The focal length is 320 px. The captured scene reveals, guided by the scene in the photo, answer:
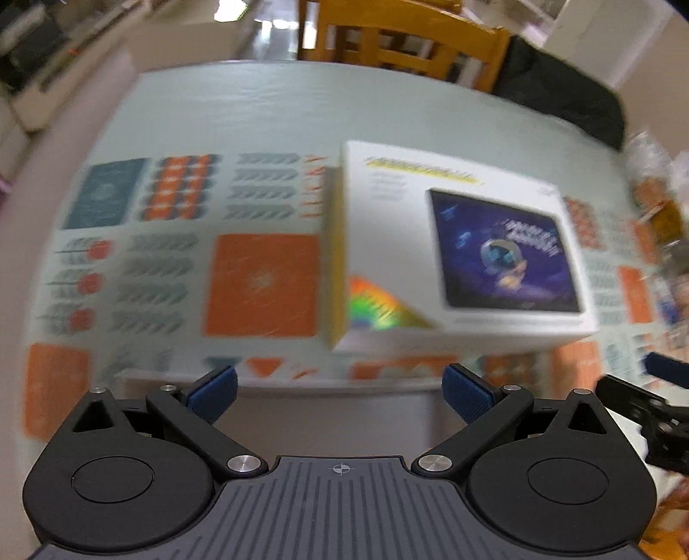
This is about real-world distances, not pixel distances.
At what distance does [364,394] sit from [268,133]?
30.5 cm

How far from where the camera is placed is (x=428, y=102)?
1.370 feet

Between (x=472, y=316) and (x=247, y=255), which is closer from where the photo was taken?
(x=472, y=316)

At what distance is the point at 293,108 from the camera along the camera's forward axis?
367 mm

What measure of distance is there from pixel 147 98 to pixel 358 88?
0.318 m

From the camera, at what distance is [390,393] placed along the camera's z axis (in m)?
0.252

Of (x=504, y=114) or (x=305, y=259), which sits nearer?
(x=305, y=259)

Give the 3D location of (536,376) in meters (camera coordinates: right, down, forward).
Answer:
(0.203, 0.083, 0.284)

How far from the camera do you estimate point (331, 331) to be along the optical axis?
0.858 ft

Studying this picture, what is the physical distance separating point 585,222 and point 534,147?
0.497ft

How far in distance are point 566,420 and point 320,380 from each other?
202 mm

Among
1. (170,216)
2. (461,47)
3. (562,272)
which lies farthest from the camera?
(461,47)

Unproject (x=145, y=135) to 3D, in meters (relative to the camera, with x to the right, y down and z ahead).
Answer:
(-0.250, -0.206, 0.321)

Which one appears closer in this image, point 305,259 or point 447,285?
point 447,285

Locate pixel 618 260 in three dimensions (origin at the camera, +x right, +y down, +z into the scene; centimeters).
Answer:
(44.8, -5.8, 37.7)

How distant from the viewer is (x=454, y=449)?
65 mm

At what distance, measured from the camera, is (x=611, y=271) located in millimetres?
363

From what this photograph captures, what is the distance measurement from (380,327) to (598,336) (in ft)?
1.076

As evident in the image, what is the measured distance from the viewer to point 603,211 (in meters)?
0.413

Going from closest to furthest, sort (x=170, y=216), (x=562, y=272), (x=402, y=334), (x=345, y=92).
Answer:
(x=402, y=334), (x=562, y=272), (x=170, y=216), (x=345, y=92)

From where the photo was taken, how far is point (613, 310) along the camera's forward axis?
1.107 feet

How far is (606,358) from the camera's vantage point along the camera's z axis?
1.010ft

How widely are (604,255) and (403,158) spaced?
371 millimetres
